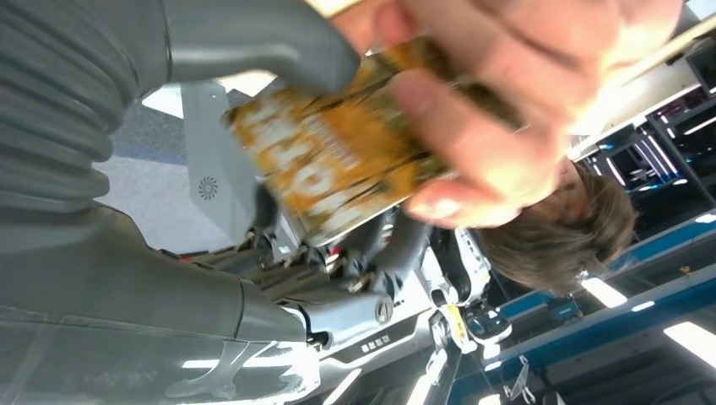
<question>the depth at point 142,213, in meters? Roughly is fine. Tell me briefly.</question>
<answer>Maybe 2.3m.</answer>
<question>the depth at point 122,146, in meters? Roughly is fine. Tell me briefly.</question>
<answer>Maybe 1.7m.</answer>
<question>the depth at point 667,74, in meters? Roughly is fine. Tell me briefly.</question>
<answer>Maybe 2.3m.</answer>
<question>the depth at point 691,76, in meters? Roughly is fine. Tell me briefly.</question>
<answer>Maybe 2.3m.</answer>
